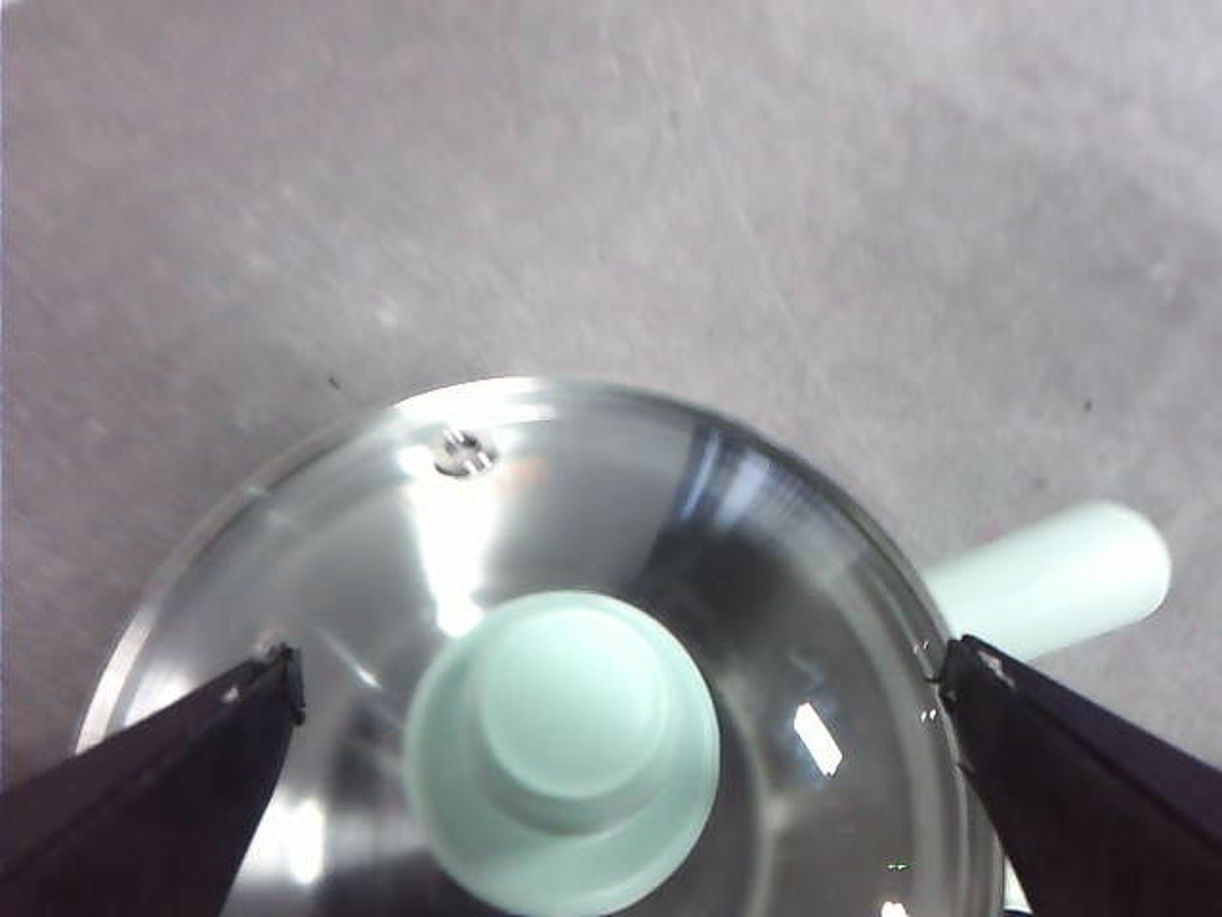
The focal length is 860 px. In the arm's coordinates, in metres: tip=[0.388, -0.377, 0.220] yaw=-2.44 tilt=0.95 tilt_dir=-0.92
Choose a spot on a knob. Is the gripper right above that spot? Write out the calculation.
Knob: at (564, 746)
Where the gripper would land: (632, 667)
Error right in the image ≈ -0.009 m
Error up in the image ≈ -0.011 m
Image right, in the arm's axes = (cos(yaw), sin(yaw)) = (cos(-2.44), sin(-2.44)) = (-0.764, -0.645)
Image up, in the arm's axes = (-sin(yaw), cos(yaw)) = (0.645, -0.764)
Move = error right · image right + error up · image up = -0.009 · (-0.764, -0.645) + (-0.011) · (0.645, -0.764) = (0.000, 0.014) m
Goal = tip + move = (0.388, -0.377) + (0.000, 0.014) = (0.388, -0.363) m
Distance to move = √(0.000² + 0.014²) = 0.014 m
Lined up (within 0.02 m)? 0.014 < 0.02, so yes
